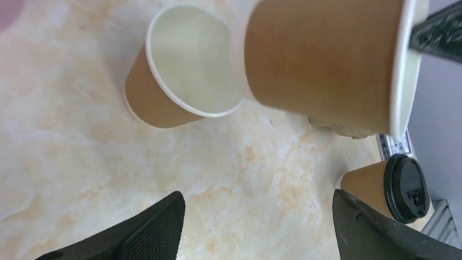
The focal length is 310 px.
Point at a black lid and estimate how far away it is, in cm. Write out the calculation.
Pixel: (406, 194)
Edges: (395, 155), (414, 220)
Apparent span = √((414 − 395)² + (220 − 155)²) = 68 px
Real span ≈ 8.4 cm
Distance = focal length × real span / apparent span = 310 × 8.4 / 68 = 38.3 cm
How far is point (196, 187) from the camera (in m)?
0.312
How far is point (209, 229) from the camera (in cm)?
31.4
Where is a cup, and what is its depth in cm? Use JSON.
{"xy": [167, 95], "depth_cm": 21.0}
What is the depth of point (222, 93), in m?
0.260
